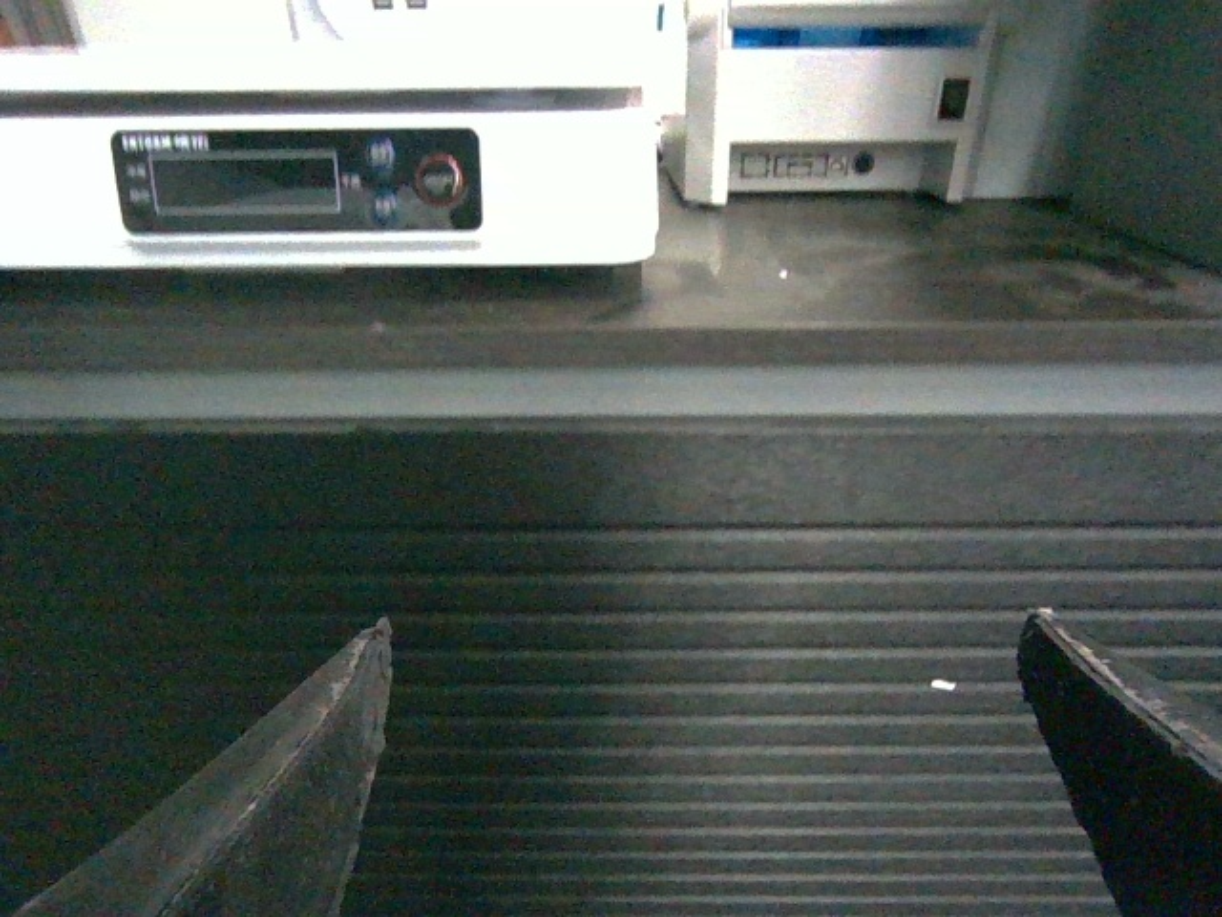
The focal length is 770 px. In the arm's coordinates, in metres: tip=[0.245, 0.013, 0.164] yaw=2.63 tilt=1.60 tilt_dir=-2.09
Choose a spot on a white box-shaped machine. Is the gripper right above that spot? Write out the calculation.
White box-shaped machine: at (841, 107)
Where the gripper would land: (683, 799)
Error right in the image ≈ 0.108 m
Error up in the image ≈ 0.399 m
Image right, in the arm's axes = (cos(yaw), sin(yaw)) = (cos(2.63), sin(2.63)) = (-0.872, 0.490)
Image up, in the arm's axes = (-sin(yaw), cos(yaw)) = (-0.490, -0.872)
Move = error right * image right + error up * image up = 0.108 * (-0.872, 0.490) + 0.399 * (-0.490, -0.872) = (-0.290, -0.295) m
Target = tip + move = (0.245, 0.013) + (-0.290, -0.295) = (-0.045, -0.282) m
Length of the move = sqrt((-0.290)^2 + (-0.295)^2) = 0.414 m
Lined up (within 0.02 m)? 0.414 >= 0.02, so no
